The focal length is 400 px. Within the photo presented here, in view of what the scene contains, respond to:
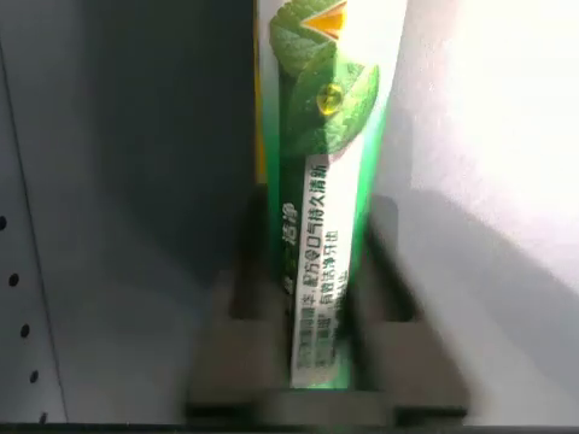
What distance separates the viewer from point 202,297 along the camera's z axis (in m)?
0.166

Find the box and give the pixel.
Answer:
(325, 181)

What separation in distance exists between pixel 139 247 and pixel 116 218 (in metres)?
0.015

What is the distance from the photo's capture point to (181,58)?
134 millimetres

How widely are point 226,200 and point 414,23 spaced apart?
0.286 feet

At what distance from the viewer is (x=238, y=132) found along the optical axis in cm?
14.4

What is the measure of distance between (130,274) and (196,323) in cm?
3.5

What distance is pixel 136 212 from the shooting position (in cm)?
15.3

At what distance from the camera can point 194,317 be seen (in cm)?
16.9

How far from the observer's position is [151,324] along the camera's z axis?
167 mm

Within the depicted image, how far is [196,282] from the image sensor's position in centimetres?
16.5

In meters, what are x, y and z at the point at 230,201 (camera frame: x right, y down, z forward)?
(-0.023, -0.006, 0.154)

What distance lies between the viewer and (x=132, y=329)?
0.549 feet

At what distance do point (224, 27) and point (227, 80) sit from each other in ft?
0.056

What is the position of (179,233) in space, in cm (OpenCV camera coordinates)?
(-4.5, 0.6, 15.8)
